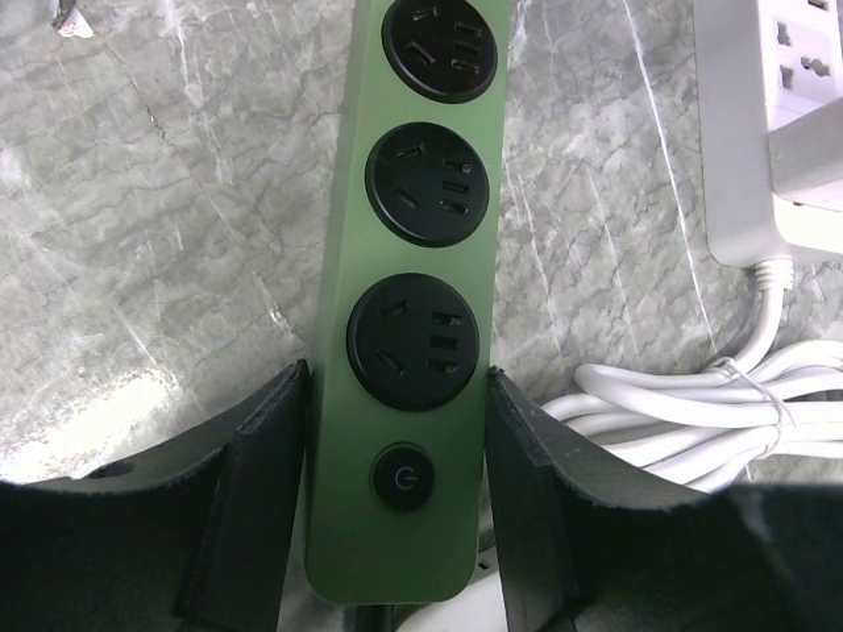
Input: If the white power strip at (768, 53) is struck on the side facing toward the green power strip at (408, 277), which way does it get knocked from the camera's view, left or right?
(A) right
(B) left
Output: A
Input: Of left or right, which half of the picture contains the white power strip at (768, 53)?
(A) left
(B) right
Output: B
Input: Turn the image upside down: which of the green power strip at (408, 277) or the white power strip at (768, 53) would now appear higher?
(A) the green power strip
(B) the white power strip
Output: A
